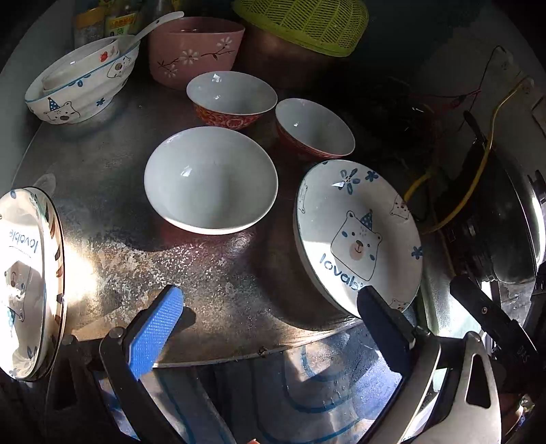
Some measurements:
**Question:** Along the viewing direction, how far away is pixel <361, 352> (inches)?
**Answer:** The camera is 7.1 in from pixel <361, 352>.

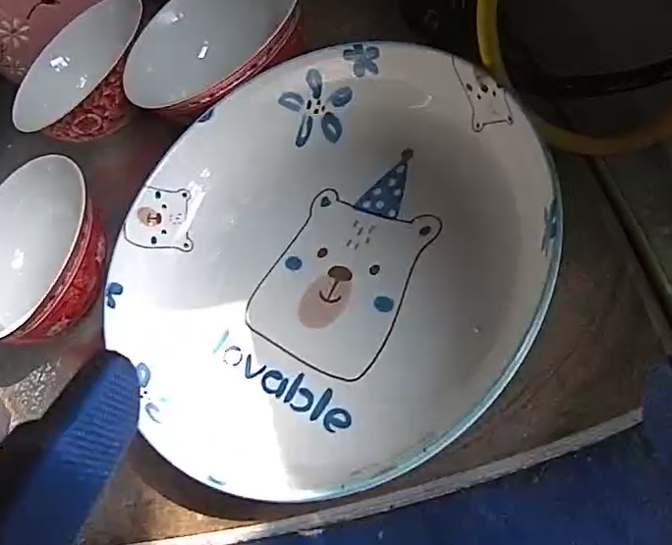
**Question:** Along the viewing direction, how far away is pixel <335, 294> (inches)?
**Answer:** The camera is 8.6 in from pixel <335, 294>.

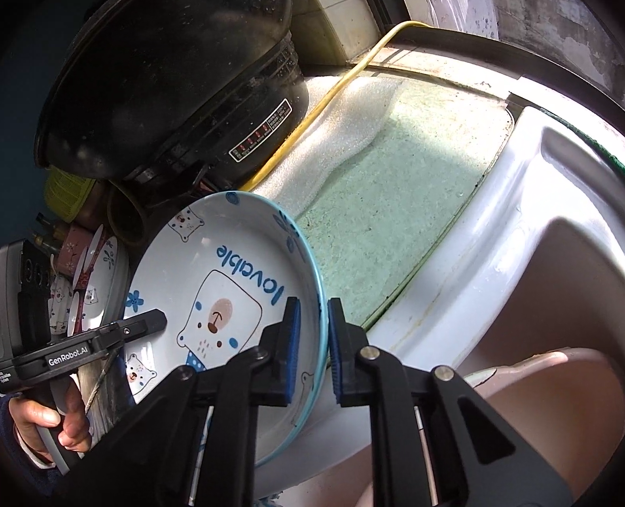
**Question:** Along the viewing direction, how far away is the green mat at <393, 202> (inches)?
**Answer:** The camera is 5.7 in from the green mat at <393, 202>.

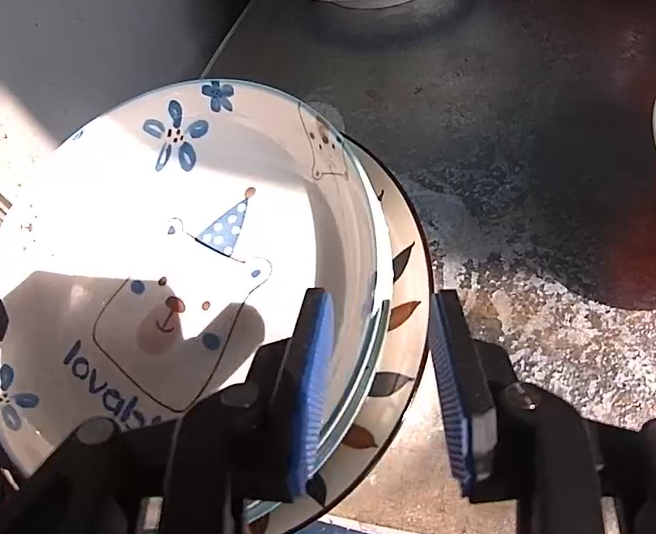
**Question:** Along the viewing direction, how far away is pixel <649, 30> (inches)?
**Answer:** The camera is 8.2 in from pixel <649, 30>.

